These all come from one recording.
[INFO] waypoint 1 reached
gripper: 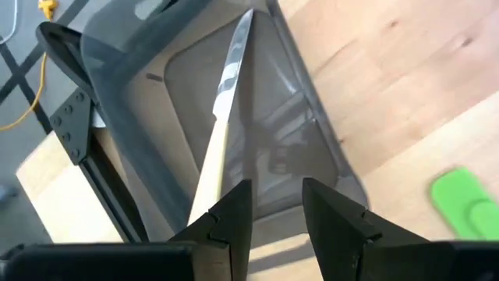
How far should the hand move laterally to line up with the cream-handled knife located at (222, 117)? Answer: 1.3 inches left.
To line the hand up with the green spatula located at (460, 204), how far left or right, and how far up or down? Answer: 5.5 inches right, 1.9 inches down.
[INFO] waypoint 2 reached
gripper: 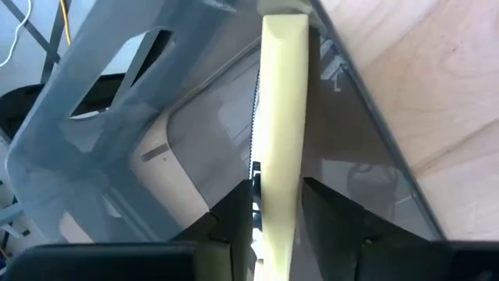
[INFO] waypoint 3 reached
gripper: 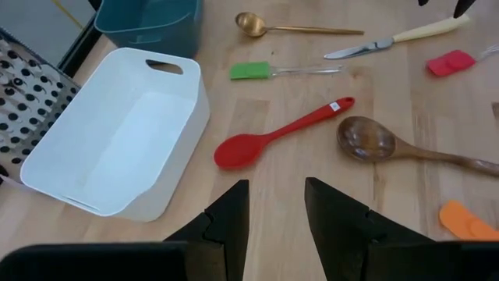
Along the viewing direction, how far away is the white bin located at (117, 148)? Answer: Around 13.8 inches.
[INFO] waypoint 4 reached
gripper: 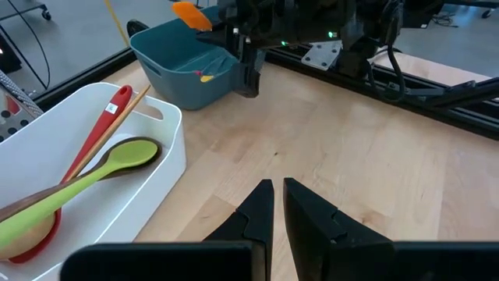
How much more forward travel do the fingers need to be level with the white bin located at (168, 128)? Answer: Around 7.6 inches.
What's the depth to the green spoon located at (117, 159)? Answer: Around 11.0 inches.
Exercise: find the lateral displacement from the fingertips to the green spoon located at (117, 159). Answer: 6.3 inches left.
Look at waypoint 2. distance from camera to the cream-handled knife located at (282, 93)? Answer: Around 3.7 inches.
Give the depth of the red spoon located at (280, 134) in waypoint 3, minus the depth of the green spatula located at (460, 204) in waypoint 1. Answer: 5.6 inches.
